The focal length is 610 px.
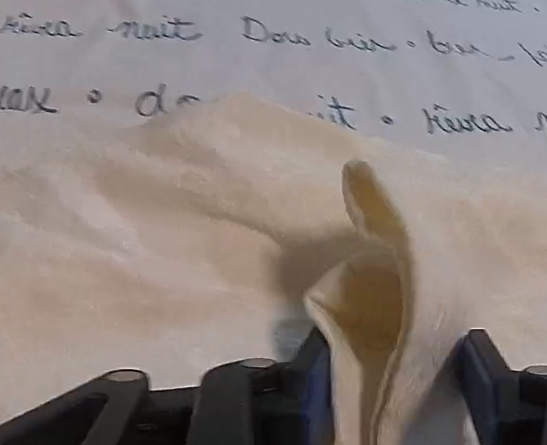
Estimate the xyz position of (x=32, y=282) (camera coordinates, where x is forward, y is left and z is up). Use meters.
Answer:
(0.164, 0.069, -0.017)

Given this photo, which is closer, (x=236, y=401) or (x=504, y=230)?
(x=236, y=401)

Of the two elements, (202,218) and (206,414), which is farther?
(202,218)

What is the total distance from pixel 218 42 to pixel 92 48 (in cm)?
6.1

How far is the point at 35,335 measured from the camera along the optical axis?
15.6 cm

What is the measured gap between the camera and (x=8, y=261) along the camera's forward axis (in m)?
0.165

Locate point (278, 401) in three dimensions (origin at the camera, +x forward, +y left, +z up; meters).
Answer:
(0.109, 0.000, -0.033)

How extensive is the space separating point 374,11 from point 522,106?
0.105m

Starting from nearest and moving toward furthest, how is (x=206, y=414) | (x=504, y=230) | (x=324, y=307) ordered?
(x=206, y=414) < (x=324, y=307) < (x=504, y=230)

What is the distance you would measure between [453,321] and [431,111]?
0.147 meters

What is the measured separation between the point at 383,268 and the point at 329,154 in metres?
0.061

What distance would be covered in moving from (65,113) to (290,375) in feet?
0.536

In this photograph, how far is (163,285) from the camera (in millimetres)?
175

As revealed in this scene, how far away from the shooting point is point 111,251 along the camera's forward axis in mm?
177

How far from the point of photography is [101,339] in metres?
0.159

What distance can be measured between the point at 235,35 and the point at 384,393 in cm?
20.9

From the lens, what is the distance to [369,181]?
0.157 m

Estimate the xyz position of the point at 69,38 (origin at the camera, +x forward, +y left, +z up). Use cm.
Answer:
(27.2, 10.0, 8.4)

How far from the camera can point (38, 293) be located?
16.2 centimetres

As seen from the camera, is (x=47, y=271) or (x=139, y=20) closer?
(x=47, y=271)

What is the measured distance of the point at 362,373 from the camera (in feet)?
0.480

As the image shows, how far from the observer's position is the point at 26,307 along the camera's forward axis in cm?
15.9

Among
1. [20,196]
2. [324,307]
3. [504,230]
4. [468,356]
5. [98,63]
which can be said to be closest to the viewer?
[468,356]
